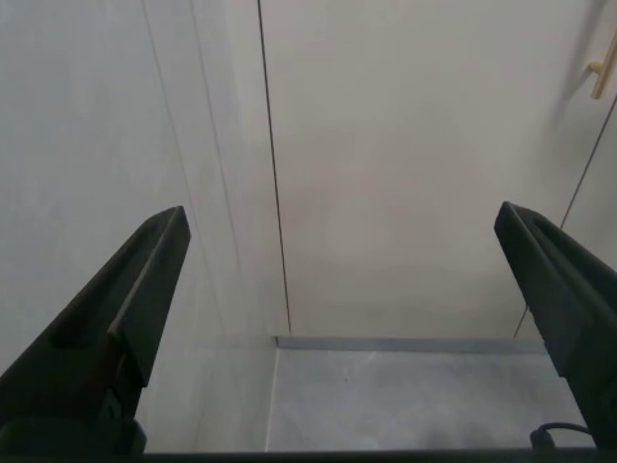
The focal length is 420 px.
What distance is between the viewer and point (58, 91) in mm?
161

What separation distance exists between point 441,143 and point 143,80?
36.4 cm

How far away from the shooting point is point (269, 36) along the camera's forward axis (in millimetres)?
419

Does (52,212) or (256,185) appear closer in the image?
(52,212)

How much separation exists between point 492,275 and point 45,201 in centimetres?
60.8

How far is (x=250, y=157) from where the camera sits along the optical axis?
0.500m

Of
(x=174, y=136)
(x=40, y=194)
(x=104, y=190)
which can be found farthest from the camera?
(x=174, y=136)

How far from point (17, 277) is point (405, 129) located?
424mm

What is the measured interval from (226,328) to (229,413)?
100 mm

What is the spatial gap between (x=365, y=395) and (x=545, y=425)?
303 mm

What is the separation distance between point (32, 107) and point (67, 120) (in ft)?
0.062

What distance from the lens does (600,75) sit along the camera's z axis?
427mm

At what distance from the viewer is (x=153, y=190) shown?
0.809 feet

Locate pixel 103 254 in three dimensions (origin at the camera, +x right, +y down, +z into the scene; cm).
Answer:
(-9.5, 1.0, 19.5)

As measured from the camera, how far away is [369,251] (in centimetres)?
59.9

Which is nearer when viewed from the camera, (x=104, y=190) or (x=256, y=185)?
(x=104, y=190)

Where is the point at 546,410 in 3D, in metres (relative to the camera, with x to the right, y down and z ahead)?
(0.415, 0.312, 0.712)

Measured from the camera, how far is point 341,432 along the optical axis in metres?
0.708

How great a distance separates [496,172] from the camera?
1.703ft

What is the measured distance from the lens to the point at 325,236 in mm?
583

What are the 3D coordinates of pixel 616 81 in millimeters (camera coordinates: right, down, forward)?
(336, -164, 449)

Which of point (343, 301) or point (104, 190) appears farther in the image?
point (343, 301)

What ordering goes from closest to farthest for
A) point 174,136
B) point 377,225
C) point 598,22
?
point 174,136 → point 598,22 → point 377,225
